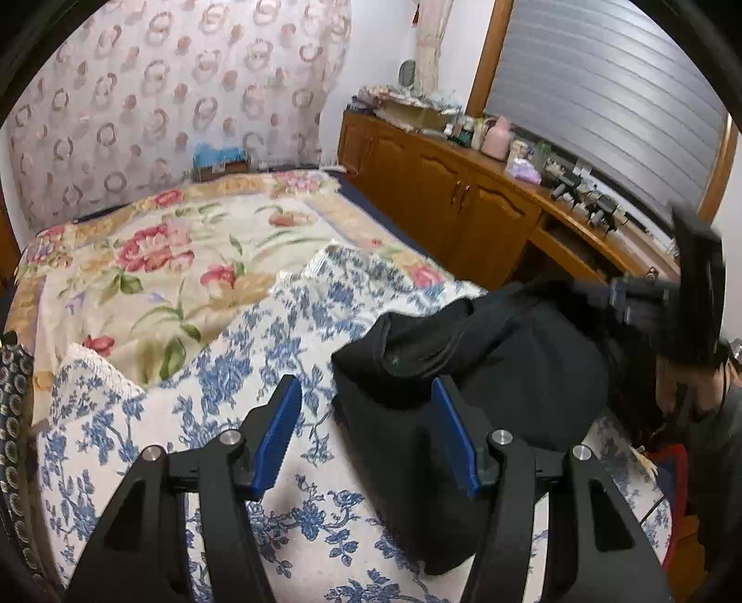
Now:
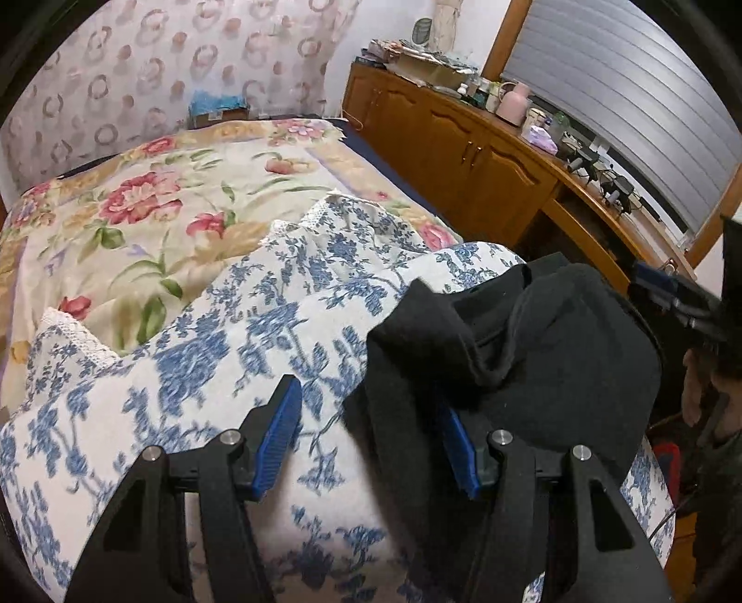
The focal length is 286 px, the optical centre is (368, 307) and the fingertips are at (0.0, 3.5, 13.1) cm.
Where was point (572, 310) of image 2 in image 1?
[518, 329]
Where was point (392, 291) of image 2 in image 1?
[369, 326]
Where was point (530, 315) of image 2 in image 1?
[468, 337]
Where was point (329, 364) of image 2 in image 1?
[323, 379]
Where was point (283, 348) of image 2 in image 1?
[291, 369]
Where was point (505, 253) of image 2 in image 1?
[468, 290]
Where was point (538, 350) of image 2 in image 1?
[486, 364]
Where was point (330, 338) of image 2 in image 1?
[324, 361]
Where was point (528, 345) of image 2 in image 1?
[475, 360]
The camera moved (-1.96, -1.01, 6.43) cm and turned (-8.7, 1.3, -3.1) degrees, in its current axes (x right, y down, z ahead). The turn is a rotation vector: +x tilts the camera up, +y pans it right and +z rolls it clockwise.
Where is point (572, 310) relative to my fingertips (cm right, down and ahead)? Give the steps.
Same point in image 1: (518, 329)
Lens distortion: too large to triangulate
Estimated depth ≈ 15.4 cm
Right of the camera ≈ 13.6 cm
Down from the camera ≈ 0.1 cm
From the fingertips = (right, down, depth) - fingertips = (13.6, 0.1, 15.4) - (0.0, 3.5, 13.1) = (13.6, -3.4, 2.3) cm
If I closed now, would that point be between the fingertips? no
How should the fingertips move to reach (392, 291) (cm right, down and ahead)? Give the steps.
Same point in image 1: (369, 326)
Lens distortion: small
With the camera's turn undone = (369, 326) rotated by (8.7, -1.3, 3.1) degrees = (363, 282)
Parallax in x = 363 - 392 = -29 px
Pixels from centre = 363 - 368 = -5 px
Depth = (focal length * move right - pixels from centre * move ahead) / parallax = (286 * (-1.96) - (-5) * 6.43) / (-29) = (-560.56 - (-32.15)) / (-29) = -528.41 / (-29) = 18.2 cm
Right of the camera = (x - centre x) * depth / focal length = (392 - 368) * 18.2 / 286 = 1.5 cm
Down from the camera = (y - centre y) * depth / focal length = (291 - 307) * 18.2 / 286 = -1.0 cm
From the fingertips = (right, down, depth) - fingertips = (1.5, -1.0, 18.2) - (0.0, 3.5, 13.1) = (1.5, -4.5, 5.1) cm
If I closed now, would that point be between the fingertips? no
